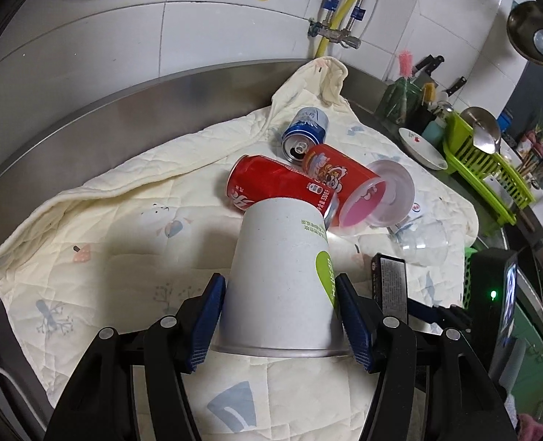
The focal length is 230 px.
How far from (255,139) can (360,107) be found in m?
0.512

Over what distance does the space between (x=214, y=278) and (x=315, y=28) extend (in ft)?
1.829

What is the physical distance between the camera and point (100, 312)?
0.153m

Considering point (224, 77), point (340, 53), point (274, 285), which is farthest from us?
point (340, 53)

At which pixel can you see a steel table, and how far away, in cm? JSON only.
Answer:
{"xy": [95, 130], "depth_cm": 17.7}

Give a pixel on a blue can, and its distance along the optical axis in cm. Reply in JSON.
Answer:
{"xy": [304, 134], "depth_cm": 30.2}

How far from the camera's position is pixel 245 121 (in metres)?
0.363

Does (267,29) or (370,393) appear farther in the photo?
(267,29)

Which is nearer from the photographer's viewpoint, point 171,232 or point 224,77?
point 171,232

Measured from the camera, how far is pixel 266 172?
0.733 ft

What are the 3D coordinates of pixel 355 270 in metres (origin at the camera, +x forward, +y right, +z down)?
(0.247, 0.098, 0.059)

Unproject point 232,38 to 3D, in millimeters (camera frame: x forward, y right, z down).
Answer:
(265, -65, -286)

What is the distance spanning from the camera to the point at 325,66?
1.402 feet

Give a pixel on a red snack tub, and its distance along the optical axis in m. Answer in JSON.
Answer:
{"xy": [337, 174], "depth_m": 0.254}

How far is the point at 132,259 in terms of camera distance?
19.4 cm

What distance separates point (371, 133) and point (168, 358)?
23.10 inches

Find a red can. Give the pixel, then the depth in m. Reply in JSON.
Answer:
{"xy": [278, 189], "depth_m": 0.218}

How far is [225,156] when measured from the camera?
12.39 inches

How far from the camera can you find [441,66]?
532mm

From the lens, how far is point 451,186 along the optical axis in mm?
495

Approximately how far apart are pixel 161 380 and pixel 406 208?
300 mm

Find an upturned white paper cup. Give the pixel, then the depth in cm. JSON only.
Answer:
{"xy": [282, 277], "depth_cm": 9.9}
